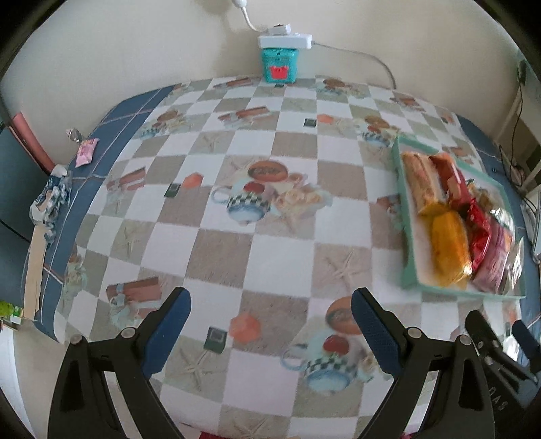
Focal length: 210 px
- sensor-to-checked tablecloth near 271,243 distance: 22.2 cm
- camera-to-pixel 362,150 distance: 27.8 cm
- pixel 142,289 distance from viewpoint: 20.4 cm
